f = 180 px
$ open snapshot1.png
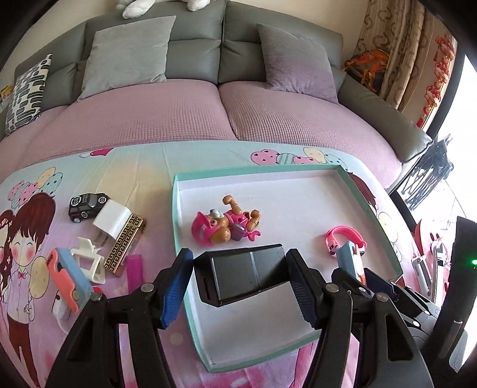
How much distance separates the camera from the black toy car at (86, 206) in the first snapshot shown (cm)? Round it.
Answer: 19
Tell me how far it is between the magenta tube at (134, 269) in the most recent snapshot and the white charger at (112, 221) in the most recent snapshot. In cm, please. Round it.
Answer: 6
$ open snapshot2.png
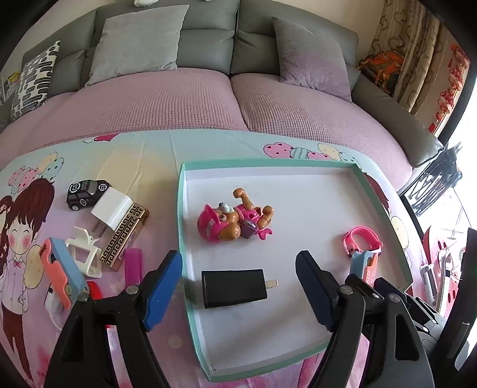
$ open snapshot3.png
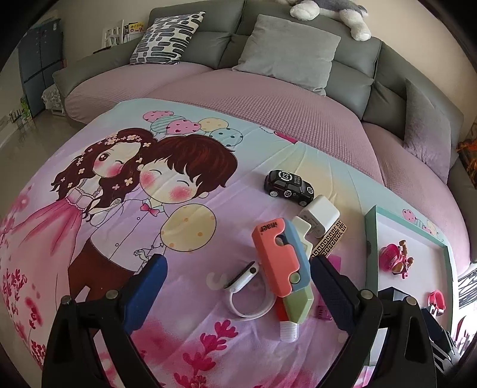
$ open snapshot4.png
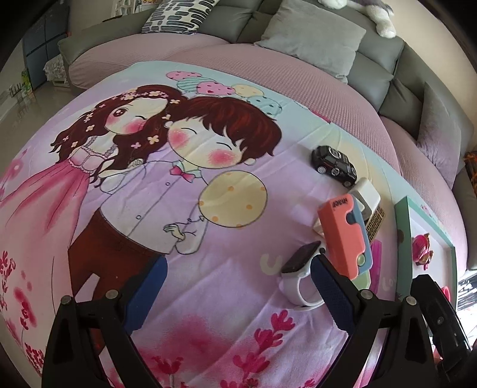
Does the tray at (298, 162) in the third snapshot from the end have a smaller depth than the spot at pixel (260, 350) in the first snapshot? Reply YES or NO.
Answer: NO
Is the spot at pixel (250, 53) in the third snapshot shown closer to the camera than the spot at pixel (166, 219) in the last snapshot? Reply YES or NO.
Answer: NO
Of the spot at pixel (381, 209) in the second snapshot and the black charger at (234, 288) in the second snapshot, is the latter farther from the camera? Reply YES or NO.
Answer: NO
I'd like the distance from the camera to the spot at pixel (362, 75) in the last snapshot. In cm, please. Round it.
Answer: 53
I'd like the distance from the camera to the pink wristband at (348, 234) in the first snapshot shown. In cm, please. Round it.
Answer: 24
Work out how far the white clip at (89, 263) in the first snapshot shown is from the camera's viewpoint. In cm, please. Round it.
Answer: 16
